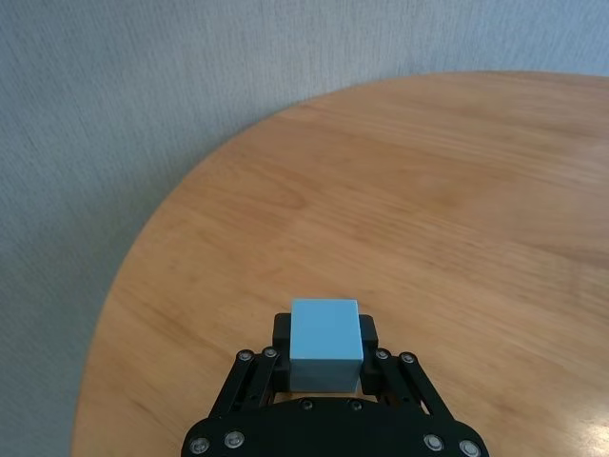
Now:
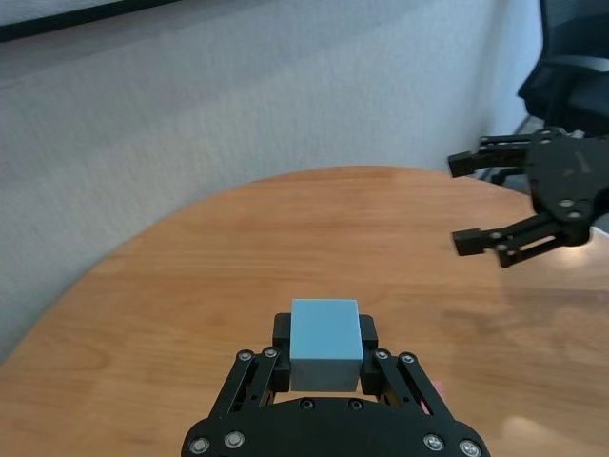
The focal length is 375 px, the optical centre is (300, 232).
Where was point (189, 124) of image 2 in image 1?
out of view
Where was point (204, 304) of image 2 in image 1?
[422, 177]
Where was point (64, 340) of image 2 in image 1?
[250, 170]
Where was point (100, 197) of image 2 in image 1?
[313, 29]
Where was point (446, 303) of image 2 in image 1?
out of view
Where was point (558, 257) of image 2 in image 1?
out of view
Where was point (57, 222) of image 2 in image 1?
[265, 41]
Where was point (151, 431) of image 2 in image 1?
[363, 293]
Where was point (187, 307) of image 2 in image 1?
[401, 176]
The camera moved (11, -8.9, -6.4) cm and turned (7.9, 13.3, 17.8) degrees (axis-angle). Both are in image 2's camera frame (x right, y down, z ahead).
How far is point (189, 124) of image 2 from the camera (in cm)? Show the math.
Match in image 1: out of view, so can't triangulate
Depth ≈ 49.9 cm
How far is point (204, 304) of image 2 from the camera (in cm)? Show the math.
Match in image 1: (422, 177)
Lens distortion: small
With the camera's turn undone = (422, 177) rotated by (-7.9, -13.3, -17.8) degrees = (318, 210)
Shift in x = 318 − 204 = 114 px
Pixels from centre = 318 − 300 = 18 px
Depth = (focal length × move right − pixels from centre × move ahead) ÷ shift = (375 × 11 − 18 × (-6.4)) ÷ 114 = (4125 − (-115.2)) ÷ 114 = 4240.2 ÷ 114 = 37.2 cm
